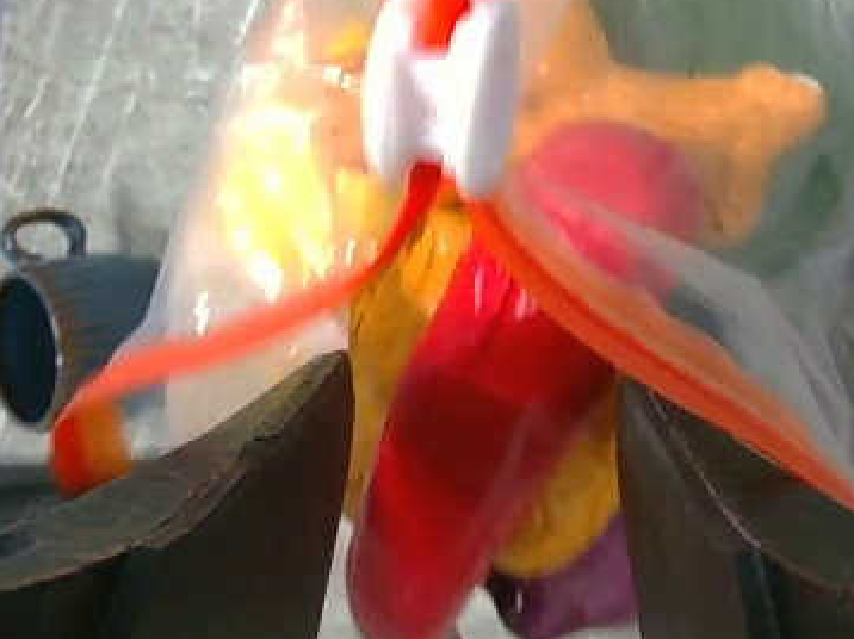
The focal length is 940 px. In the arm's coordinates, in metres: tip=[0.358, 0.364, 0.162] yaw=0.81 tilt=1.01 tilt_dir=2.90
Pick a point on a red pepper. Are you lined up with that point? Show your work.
Red pepper: pixel (497, 399)
Where the gripper would land if lowered vertically: (478, 380)
Error right in the image: about 0.003 m
Error up in the image: about -0.002 m
Image right, in the arm's axes = (cos(yaw), sin(yaw)) = (cos(0.81), sin(0.81)) = (0.689, 0.724)
Image up, in the arm's axes = (-sin(yaw), cos(yaw)) = (-0.724, 0.689)
Move = error right * image right + error up * image up = 0.003 * (0.689, 0.724) + (-0.002) * (-0.724, 0.689) = (0.004, 0.001) m
Goal = tip + move = (0.358, 0.364) + (0.004, 0.001) = (0.362, 0.365) m
Distance to move = sqrt(0.004^2 + 0.001^2) = 0.004 m
Lined up (within 0.02 m)? 0.004 < 0.02, so yes
